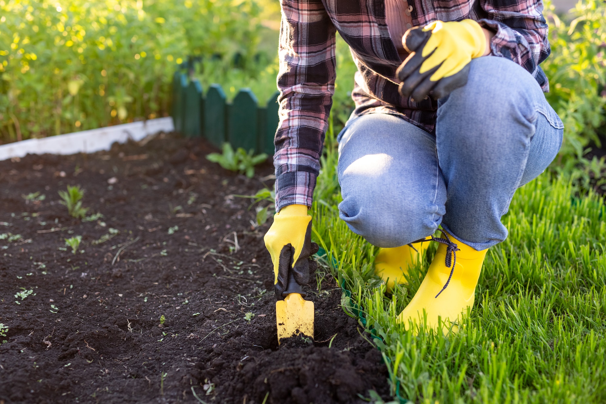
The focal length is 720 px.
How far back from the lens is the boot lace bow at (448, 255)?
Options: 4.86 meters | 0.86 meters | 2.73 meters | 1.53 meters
1.53 meters
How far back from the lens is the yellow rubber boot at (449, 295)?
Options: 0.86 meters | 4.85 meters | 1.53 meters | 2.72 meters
1.53 meters
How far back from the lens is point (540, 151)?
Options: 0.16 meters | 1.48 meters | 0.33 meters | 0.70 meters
1.48 meters
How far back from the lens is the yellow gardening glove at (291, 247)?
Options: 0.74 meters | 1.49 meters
1.49 meters
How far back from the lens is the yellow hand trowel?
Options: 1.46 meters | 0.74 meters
1.46 meters
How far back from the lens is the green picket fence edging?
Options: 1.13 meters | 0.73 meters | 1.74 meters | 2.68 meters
2.68 meters
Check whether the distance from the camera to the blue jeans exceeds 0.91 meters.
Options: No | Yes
Yes
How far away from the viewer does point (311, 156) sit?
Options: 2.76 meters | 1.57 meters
1.57 meters
